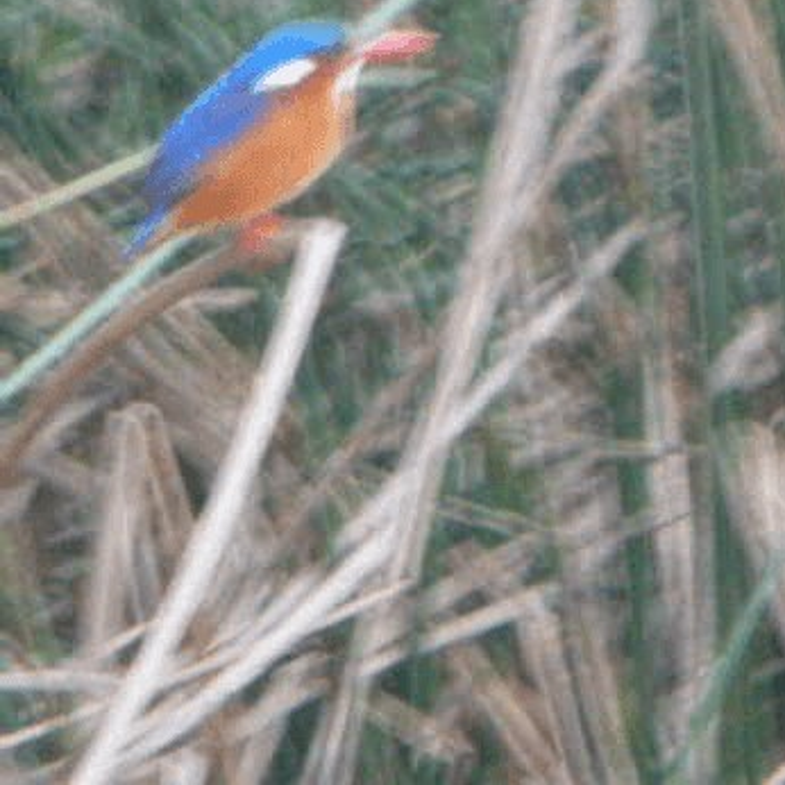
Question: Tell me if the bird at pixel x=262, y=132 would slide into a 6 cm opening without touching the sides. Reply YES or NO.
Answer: YES

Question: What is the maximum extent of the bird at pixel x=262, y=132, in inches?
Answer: 5

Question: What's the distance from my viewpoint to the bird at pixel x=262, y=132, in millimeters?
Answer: 1449

